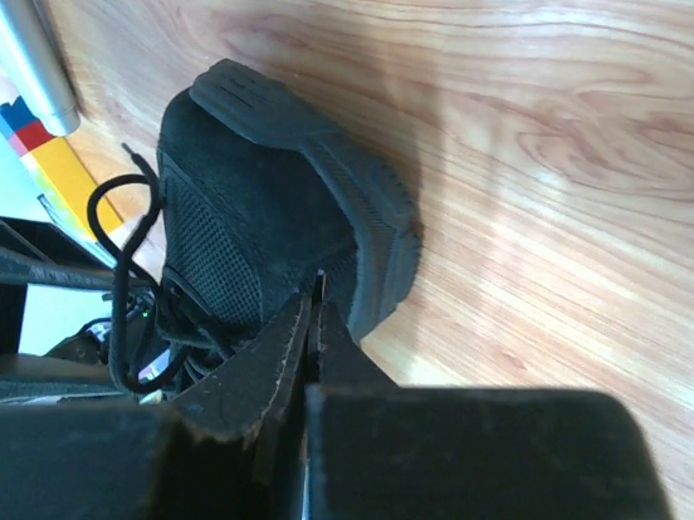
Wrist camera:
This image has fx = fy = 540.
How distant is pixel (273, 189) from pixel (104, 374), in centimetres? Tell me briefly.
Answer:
Going straight from pixel (104, 374) to pixel (273, 189) covers 12.9 centimetres.
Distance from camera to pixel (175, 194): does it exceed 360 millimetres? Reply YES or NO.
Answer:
NO
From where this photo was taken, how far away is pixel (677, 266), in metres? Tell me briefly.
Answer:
Measured from the camera, pixel (677, 266) is 0.135 metres away.
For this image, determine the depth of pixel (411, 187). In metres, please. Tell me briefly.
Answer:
Relative to the camera, pixel (411, 187) sits at a depth of 0.186 metres.
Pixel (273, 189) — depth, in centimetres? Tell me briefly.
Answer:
From the lens, pixel (273, 189) is about 14.6 centimetres away.
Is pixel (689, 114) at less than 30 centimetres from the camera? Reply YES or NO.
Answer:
YES
